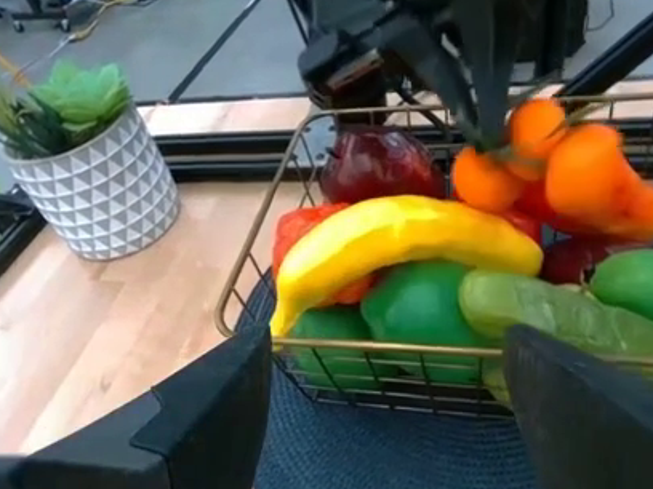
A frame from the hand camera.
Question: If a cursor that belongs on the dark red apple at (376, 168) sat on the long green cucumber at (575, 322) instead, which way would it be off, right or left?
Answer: right

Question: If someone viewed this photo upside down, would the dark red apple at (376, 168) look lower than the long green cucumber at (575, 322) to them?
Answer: yes

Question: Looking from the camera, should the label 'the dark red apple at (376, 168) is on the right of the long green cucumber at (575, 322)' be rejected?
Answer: yes

